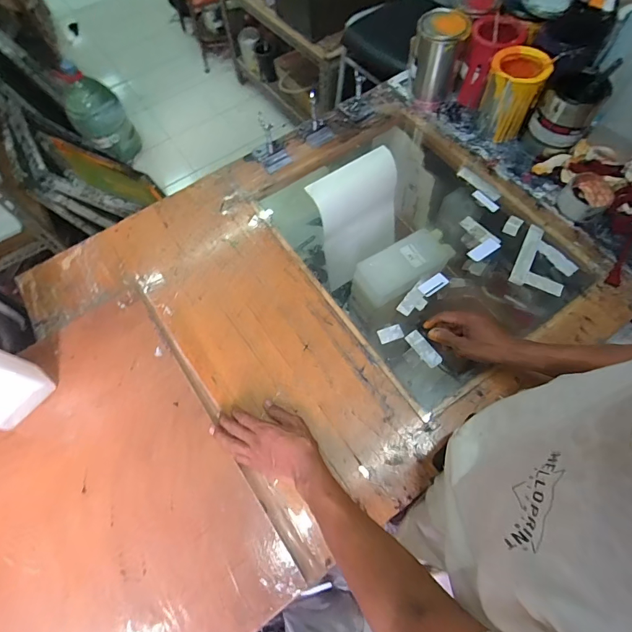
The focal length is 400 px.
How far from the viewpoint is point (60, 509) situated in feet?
1.890

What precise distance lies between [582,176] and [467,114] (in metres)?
0.283

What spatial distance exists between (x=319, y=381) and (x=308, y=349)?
5.9 centimetres

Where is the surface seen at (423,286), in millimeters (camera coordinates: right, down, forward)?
(194, -52, 713)

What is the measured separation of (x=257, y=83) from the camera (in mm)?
1810

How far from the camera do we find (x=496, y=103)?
78.5 centimetres

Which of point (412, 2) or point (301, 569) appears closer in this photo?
point (301, 569)

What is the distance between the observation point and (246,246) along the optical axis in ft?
2.525

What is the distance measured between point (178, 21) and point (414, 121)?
183.1 centimetres

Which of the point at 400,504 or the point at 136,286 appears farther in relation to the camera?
the point at 136,286

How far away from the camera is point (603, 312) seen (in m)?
0.671

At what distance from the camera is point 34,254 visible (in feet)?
4.036

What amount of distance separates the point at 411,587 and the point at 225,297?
0.520 meters

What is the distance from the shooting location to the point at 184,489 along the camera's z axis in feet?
1.924

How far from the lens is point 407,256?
2.741 feet

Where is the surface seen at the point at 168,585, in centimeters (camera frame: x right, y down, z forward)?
(-19.6, 35.9, 52.9)

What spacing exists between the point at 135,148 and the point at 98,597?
1.741 m

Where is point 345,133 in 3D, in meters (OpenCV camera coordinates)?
(0.066, -0.407, 0.881)

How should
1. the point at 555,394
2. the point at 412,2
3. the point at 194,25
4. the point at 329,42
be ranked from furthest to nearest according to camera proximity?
the point at 194,25 > the point at 329,42 > the point at 412,2 > the point at 555,394

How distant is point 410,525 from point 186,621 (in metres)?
0.319

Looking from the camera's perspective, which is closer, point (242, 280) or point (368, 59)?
point (242, 280)

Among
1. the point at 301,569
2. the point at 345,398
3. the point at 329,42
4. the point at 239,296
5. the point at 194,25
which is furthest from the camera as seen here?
the point at 194,25

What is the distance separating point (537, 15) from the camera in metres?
0.804
